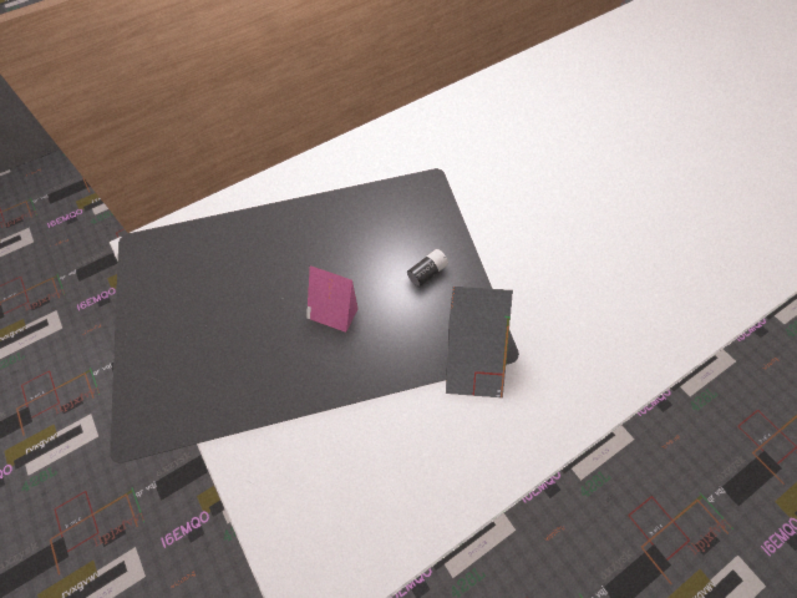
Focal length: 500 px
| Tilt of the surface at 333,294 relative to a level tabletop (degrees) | 62 |
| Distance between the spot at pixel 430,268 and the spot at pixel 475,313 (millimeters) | 109 |
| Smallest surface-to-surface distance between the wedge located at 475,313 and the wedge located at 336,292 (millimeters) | 117 |
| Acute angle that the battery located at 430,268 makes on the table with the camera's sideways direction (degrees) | 41 |
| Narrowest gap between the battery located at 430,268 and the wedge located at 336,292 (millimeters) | 77 |
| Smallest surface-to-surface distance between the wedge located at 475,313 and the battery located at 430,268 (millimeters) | 59 |
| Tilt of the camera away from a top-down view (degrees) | 31 |
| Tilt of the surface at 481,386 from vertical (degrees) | 48 |
